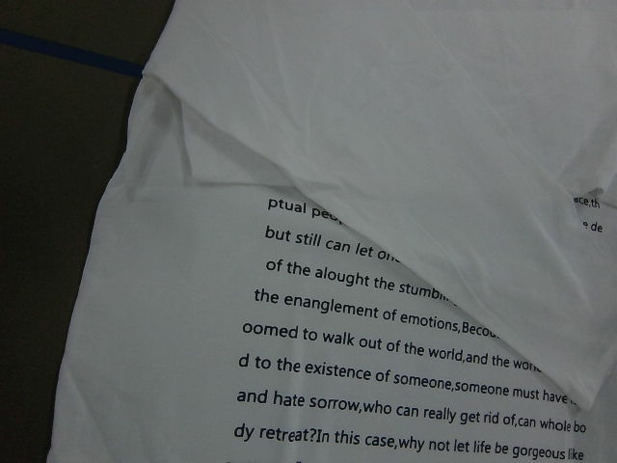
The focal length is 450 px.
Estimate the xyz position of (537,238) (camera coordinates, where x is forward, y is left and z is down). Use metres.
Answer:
(0.393, -0.200, 0.004)

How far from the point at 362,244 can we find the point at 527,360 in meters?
0.18

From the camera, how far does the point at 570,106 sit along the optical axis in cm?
42.7

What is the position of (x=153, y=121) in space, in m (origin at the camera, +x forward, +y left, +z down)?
(0.305, 0.105, -0.077)

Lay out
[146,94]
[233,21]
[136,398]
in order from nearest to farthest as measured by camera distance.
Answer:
[136,398] < [146,94] < [233,21]

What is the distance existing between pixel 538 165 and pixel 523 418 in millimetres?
219

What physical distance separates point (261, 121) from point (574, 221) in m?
0.30

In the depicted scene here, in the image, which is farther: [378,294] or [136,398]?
[378,294]

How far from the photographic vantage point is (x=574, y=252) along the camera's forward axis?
1.333ft

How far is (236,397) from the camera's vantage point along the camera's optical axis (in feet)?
0.98

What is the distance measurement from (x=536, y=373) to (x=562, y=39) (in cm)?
32.0

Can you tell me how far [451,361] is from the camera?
0.35m

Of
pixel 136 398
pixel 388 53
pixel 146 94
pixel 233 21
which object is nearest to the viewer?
pixel 136 398

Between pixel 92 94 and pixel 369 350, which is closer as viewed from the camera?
pixel 92 94

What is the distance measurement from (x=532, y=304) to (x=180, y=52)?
34.5 centimetres

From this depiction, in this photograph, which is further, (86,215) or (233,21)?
(233,21)

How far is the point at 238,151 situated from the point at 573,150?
0.32m

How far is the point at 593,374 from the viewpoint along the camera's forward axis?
1.291ft

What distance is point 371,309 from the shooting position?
0.34 meters

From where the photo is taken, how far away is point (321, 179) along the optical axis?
336 millimetres

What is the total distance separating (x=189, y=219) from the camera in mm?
304

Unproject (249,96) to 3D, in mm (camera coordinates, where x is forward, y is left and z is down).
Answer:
(327, 44, -100)

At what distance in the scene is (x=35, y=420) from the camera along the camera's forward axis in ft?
0.87
